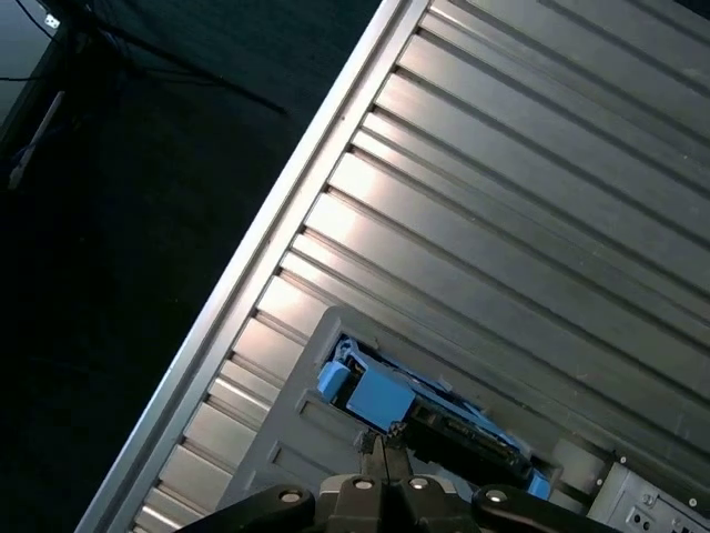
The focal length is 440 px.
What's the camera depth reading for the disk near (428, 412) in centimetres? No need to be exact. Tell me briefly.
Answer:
The distance between the lens and the disk near (428, 412) is 21cm.
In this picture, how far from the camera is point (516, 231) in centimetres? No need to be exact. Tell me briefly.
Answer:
Point (516, 231) sits 37cm from the camera.
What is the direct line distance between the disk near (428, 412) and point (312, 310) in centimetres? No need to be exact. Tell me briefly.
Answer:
A straight line from the disk near (428, 412) to point (312, 310) would be 17cm long.
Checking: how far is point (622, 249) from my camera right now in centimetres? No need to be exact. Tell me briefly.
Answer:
From the lens, point (622, 249) is about 37cm away.
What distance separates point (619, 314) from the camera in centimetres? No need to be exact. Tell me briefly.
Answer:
Point (619, 314) lies at roughly 37cm from the camera.
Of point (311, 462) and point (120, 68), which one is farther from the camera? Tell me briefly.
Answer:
Of point (120, 68) and point (311, 462), the one with the larger depth is point (120, 68).
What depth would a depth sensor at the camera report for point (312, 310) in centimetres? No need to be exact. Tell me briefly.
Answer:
Measured from the camera, point (312, 310) is 36cm away.
